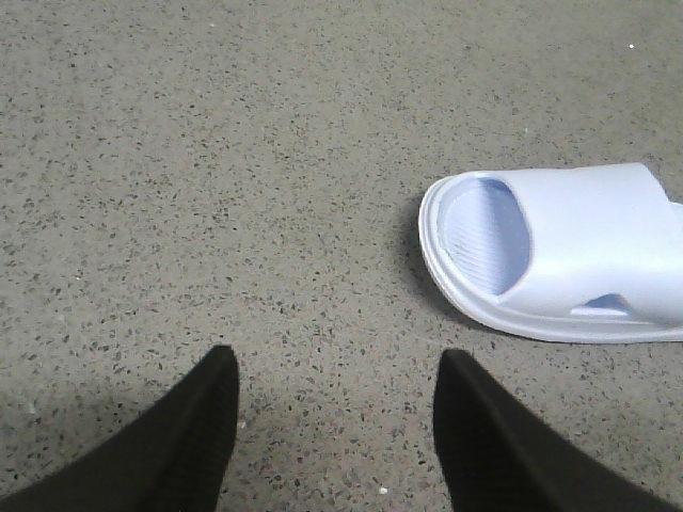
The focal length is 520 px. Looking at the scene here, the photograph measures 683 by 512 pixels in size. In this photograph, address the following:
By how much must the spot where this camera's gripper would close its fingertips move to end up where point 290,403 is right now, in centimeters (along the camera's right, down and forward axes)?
(-2.1, 3.8, 10.4)

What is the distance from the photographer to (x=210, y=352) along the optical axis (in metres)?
0.10

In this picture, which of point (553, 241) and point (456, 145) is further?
point (456, 145)

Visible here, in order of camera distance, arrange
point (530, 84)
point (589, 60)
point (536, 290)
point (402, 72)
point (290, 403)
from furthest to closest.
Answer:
point (589, 60), point (530, 84), point (402, 72), point (536, 290), point (290, 403)

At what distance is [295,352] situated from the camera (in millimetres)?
233

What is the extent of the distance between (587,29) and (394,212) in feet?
0.99

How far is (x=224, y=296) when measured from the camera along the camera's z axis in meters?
0.24

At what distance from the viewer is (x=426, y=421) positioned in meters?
0.23

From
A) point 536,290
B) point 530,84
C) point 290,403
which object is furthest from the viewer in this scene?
point 530,84

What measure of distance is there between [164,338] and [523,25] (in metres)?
0.38

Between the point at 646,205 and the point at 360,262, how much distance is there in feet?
0.47

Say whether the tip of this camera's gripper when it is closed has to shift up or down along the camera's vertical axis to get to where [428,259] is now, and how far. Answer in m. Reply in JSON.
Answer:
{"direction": "up", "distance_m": 0.021}

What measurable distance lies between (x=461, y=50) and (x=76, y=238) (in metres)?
0.30

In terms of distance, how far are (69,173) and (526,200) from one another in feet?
0.72

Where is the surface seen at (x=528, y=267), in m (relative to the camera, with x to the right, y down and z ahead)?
(0.084, 0.015, 0.239)

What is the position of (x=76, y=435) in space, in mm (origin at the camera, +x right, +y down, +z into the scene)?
(-97, 73, 194)

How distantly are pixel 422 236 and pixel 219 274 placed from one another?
0.10 metres

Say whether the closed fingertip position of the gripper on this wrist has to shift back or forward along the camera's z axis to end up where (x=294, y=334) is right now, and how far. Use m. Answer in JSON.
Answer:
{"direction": "forward", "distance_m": 0.121}

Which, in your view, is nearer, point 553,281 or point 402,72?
point 553,281

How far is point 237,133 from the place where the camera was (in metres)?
0.29

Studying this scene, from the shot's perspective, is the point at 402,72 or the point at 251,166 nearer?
the point at 251,166

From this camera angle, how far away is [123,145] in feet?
0.88

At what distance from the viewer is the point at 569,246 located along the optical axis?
24.2cm

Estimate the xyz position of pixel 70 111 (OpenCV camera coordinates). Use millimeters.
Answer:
(-139, -63, 272)

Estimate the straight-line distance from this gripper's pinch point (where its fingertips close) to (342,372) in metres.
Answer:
0.12

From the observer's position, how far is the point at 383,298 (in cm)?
26.0

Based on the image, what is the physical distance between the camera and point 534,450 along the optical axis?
7.6 cm
